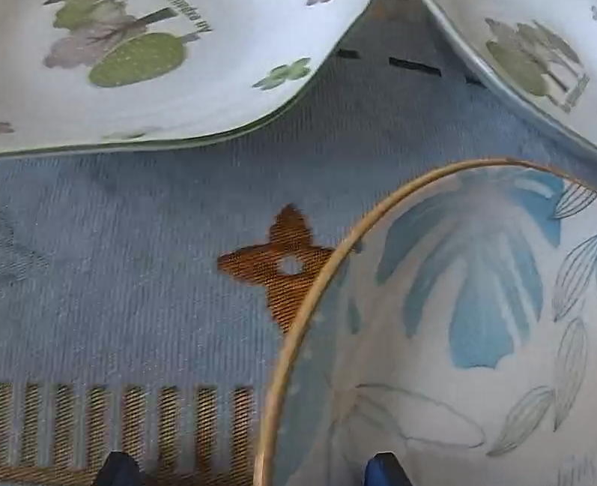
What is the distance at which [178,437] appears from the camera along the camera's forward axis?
0.383 feet

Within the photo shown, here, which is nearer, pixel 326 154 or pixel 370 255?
pixel 370 255

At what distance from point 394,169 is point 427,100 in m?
0.046

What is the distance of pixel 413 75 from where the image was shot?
19.6 cm

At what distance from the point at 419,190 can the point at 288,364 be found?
63 mm

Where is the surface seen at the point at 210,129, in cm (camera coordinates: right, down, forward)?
(-2.3, -3.2, 12.2)

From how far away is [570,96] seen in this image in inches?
8.42

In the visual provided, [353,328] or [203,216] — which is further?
[203,216]

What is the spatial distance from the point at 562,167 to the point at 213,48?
165 mm

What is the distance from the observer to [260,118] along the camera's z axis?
12.2 cm

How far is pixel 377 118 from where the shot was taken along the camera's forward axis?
17.9cm

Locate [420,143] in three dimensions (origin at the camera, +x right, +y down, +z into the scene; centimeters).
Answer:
(4.9, -4.1, 17.8)

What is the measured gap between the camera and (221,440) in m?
0.119

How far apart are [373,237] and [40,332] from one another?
100 mm

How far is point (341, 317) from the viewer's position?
117mm

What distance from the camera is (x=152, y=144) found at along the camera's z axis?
0.373 feet

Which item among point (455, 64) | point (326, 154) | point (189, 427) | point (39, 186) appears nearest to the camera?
point (189, 427)

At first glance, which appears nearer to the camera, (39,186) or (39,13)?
(39,186)

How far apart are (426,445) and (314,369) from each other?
0.157ft

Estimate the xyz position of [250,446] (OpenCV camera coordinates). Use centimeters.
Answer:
(-1.3, 5.7, 12.0)

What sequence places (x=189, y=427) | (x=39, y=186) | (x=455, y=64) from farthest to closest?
(x=455, y=64) > (x=39, y=186) > (x=189, y=427)

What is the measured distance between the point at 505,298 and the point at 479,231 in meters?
0.024

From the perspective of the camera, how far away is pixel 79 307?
126 mm
